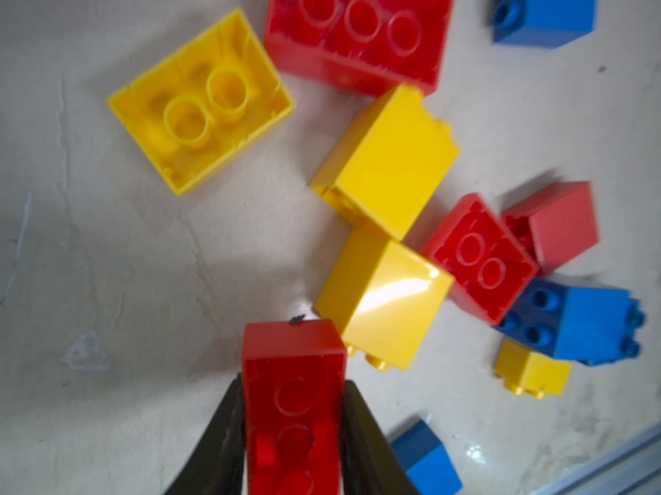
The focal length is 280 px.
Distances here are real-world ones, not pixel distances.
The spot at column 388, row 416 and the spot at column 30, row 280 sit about 17.0 cm from each other.
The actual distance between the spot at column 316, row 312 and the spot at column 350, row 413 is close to 5.5 cm.
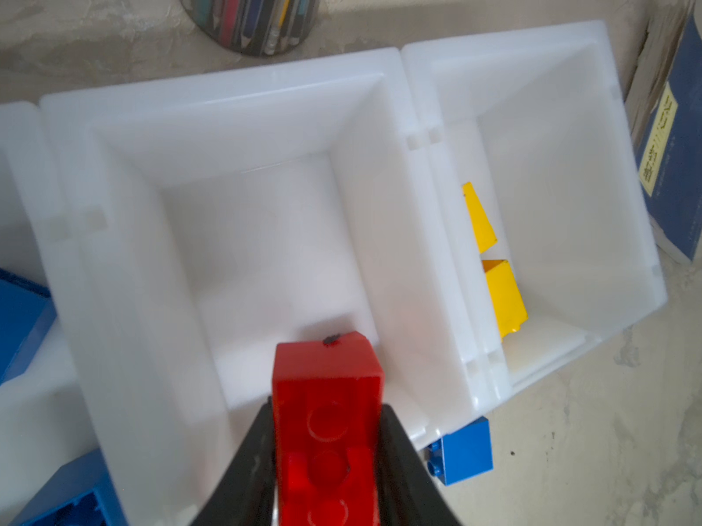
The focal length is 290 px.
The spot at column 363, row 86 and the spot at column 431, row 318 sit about 9.3 cm from each other.
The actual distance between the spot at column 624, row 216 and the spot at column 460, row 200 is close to 11.1 cm.
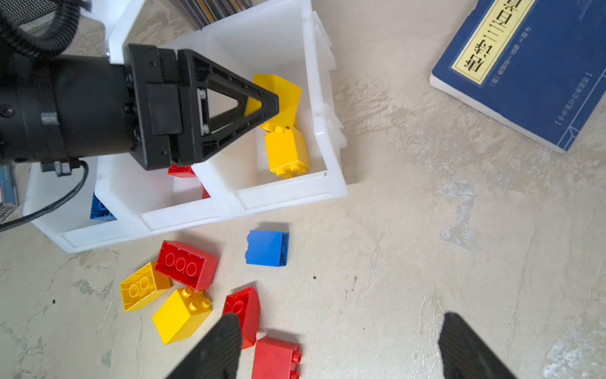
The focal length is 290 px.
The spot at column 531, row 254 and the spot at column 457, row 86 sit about 14.7 cm from each other.
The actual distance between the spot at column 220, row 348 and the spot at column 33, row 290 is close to 52.8 cm.
